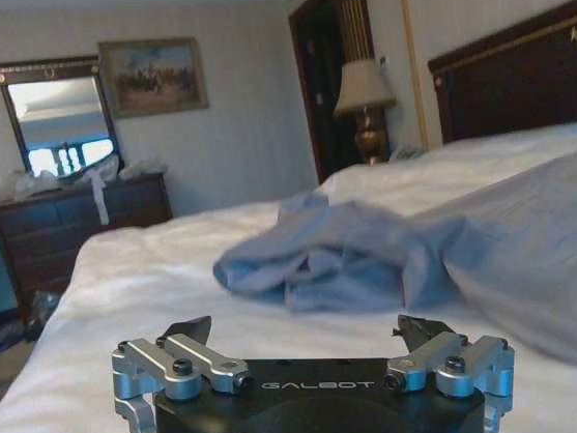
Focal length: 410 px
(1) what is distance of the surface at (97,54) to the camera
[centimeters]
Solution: Roughly 332.5 centimeters.
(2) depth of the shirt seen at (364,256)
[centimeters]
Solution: Roughly 42.2 centimeters.
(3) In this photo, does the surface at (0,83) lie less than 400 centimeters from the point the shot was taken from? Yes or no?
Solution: Yes.
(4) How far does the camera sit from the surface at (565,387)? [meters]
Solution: Roughly 0.251 meters.
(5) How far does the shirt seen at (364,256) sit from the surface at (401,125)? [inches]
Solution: Roughly 106.0 inches.
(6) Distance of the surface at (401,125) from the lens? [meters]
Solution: Roughly 2.922 meters.
